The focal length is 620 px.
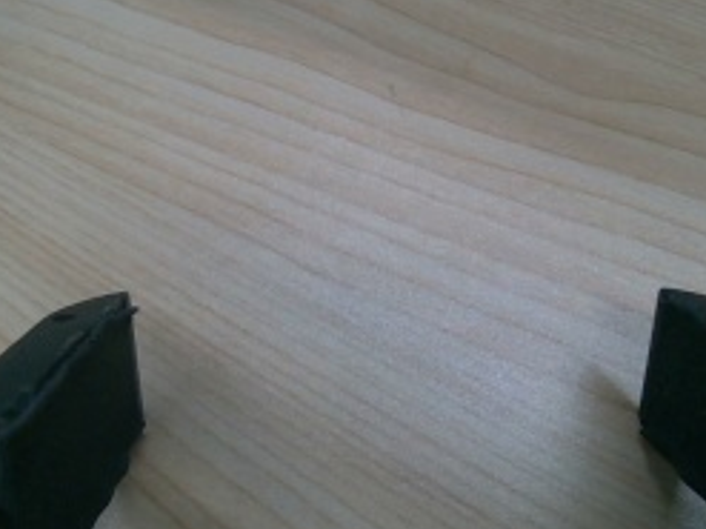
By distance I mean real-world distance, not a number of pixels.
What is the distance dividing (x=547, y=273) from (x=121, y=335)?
76 mm

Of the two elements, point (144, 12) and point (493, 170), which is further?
point (144, 12)

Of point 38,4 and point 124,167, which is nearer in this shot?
point 124,167

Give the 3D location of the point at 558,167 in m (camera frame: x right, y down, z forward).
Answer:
(0.042, -0.020, 0.129)

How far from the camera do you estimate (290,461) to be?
3.87 inches

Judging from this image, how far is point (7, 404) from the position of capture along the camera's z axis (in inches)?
2.31

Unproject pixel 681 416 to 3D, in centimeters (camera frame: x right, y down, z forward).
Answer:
(4.2, 1.9, 8.0)

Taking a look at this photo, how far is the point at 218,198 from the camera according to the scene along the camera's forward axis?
123 mm

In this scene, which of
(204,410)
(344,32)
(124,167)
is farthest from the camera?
(344,32)

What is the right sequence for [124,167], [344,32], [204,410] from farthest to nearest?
[344,32], [124,167], [204,410]

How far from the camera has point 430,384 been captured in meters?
0.10

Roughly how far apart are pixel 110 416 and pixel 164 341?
3.2 cm

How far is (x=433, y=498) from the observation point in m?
0.10

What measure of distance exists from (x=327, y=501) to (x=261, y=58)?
0.321 feet

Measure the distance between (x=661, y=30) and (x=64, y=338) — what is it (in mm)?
148

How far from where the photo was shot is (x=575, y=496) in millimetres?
97

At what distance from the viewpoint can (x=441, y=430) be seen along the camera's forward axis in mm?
102

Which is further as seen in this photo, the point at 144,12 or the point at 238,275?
the point at 144,12

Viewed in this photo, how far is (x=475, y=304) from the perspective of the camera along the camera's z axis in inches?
4.46

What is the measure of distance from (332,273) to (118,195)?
0.05 meters

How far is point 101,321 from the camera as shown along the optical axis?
3.01 inches

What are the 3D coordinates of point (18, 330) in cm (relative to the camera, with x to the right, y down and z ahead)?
(-5.9, 1.2, 10.8)
